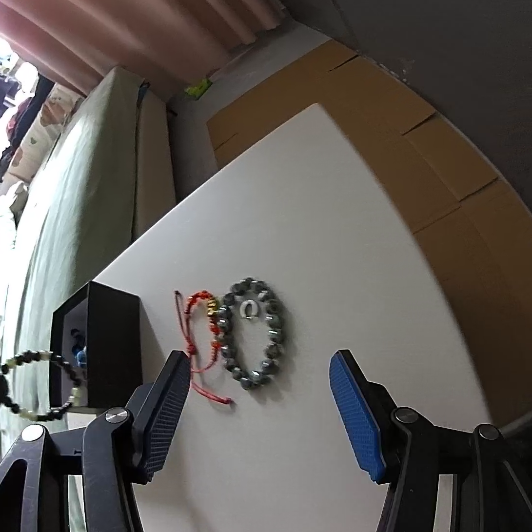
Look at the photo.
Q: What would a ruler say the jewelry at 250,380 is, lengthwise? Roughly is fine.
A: My estimate is 3 inches.
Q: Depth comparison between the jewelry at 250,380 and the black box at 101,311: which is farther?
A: The black box is more distant.
